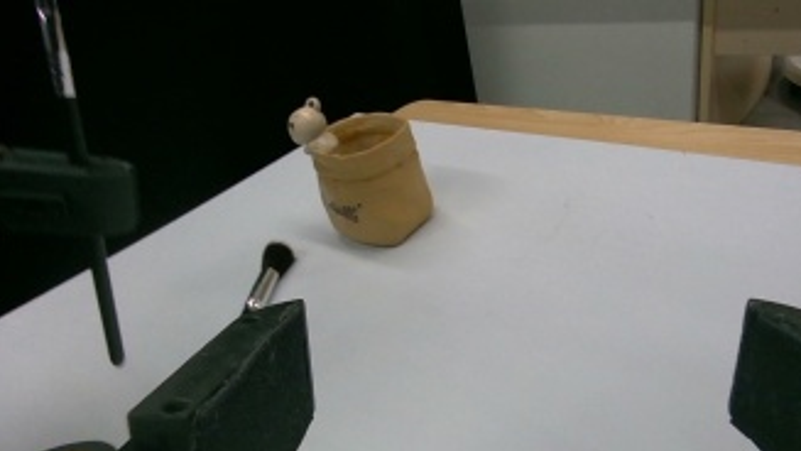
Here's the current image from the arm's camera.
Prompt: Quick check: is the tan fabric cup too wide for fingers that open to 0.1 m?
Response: no

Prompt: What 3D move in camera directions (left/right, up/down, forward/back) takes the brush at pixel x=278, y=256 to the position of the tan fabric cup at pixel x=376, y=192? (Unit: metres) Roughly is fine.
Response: right by 0.08 m, up by 0.04 m, back by 0.03 m

